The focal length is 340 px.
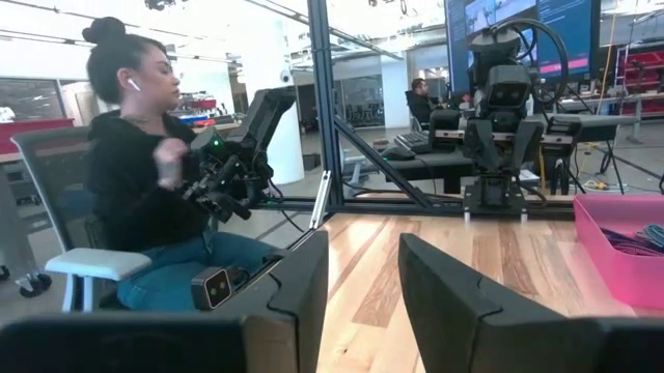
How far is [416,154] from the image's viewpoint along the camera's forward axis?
1101mm

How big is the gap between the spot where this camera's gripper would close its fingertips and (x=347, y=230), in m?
0.613

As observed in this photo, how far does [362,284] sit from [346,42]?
468.0cm

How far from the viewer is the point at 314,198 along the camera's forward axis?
0.885 meters

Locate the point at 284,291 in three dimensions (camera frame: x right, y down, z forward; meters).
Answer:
(-0.009, 0.020, 0.067)

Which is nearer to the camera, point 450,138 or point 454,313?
point 454,313

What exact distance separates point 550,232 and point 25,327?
717mm

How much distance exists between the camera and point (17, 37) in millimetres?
3266

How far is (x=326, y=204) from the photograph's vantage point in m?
0.810

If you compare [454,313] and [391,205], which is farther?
[391,205]

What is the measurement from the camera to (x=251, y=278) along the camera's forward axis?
0.544 metres

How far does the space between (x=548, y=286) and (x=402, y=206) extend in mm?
367

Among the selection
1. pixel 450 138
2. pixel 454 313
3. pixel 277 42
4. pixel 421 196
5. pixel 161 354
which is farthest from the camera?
pixel 277 42

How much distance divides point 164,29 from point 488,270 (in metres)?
4.597

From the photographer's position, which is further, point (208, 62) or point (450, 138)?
point (208, 62)

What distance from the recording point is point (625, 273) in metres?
0.383

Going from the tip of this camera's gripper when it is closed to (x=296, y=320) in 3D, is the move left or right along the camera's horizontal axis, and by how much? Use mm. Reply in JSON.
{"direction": "left", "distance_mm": 17}

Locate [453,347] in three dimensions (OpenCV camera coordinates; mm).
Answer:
(25, 32, 68)

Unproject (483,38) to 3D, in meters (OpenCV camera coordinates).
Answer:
(0.213, -0.211, 0.474)

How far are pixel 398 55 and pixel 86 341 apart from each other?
16.595ft

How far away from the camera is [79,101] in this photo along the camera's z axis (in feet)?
11.594

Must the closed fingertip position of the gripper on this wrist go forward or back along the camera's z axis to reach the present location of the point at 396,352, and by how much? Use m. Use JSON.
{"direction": "forward", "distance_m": 0.246}

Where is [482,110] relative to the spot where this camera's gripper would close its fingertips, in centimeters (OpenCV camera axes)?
(19.0, -12.3, 34.1)

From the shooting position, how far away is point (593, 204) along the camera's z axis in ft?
1.946

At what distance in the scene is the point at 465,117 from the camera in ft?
1.553

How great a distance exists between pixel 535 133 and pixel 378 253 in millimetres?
307

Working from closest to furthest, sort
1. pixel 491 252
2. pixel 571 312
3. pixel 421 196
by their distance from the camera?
1. pixel 571 312
2. pixel 491 252
3. pixel 421 196
